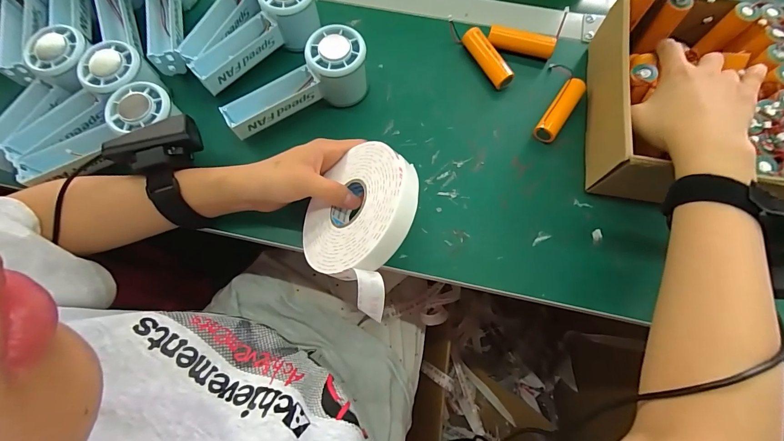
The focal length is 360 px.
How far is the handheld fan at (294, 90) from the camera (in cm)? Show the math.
Opposite edges: (239, 139), (363, 40)
Actual size ~ 16.1 cm
Size in pixels = sqrt((363 - 239)**2 + (139 - 40)**2) = 159 px
Distance from the camera = focal length * actual size / size in pixels = 360 * 16.1 / 159 = 36.5 cm
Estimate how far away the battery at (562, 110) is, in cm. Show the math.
Opposite edges: (580, 78), (539, 141)
Actual size ~ 7.8 cm
Size in pixels = sqrt((580 - 539)**2 + (141 - 78)**2) = 75 px
Distance from the camera = focal length * actual size / size in pixels = 360 * 7.8 / 75 = 37.4 cm
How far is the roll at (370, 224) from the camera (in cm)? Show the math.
Opposite edges: (406, 160), (358, 309)
Actual size ~ 12.7 cm
Size in pixels = sqrt((406 - 358)**2 + (309 - 160)**2) = 157 px
Distance from the camera = focal length * actual size / size in pixels = 360 * 12.7 / 157 = 29.1 cm
